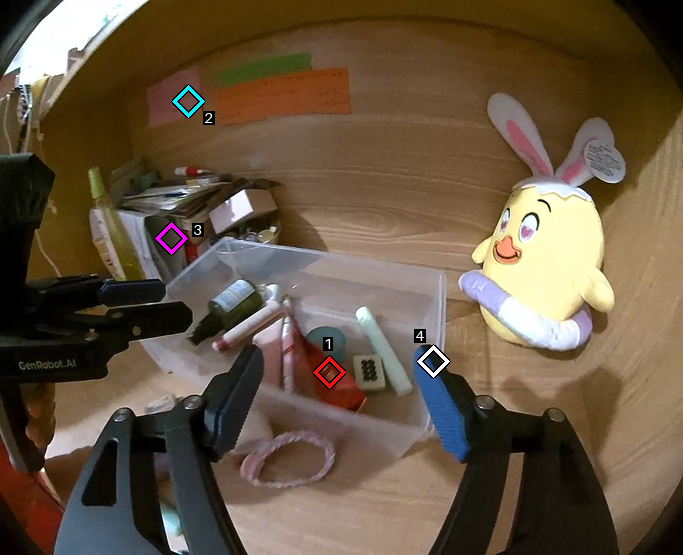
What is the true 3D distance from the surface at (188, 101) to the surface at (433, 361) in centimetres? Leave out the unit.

48.6

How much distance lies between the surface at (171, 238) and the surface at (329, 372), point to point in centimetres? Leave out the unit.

29.5

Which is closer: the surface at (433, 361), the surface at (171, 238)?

surface at (433, 361)

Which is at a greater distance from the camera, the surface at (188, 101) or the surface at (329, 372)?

surface at (188, 101)

